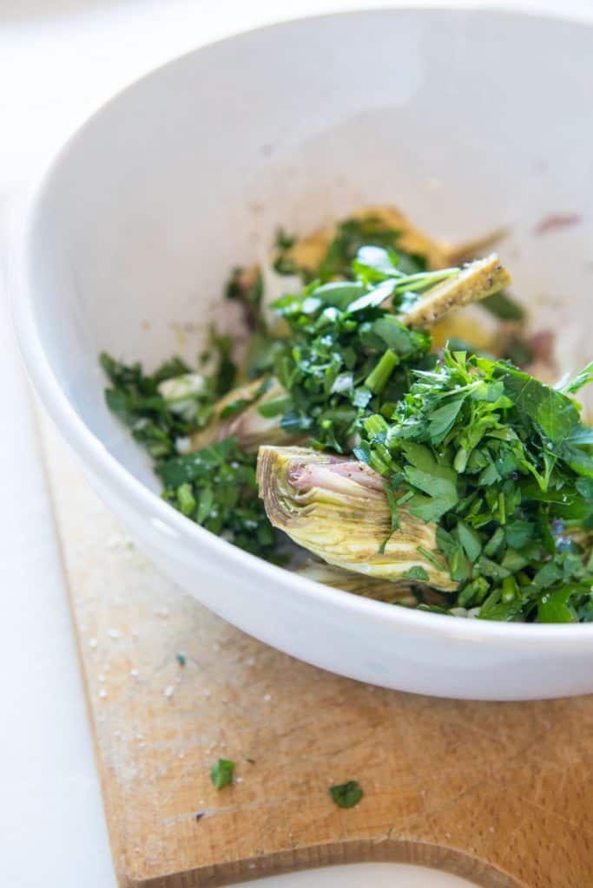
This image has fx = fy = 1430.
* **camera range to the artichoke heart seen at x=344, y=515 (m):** 0.334
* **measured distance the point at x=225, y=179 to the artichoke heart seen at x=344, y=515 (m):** 0.147
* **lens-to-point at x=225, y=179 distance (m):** 0.439
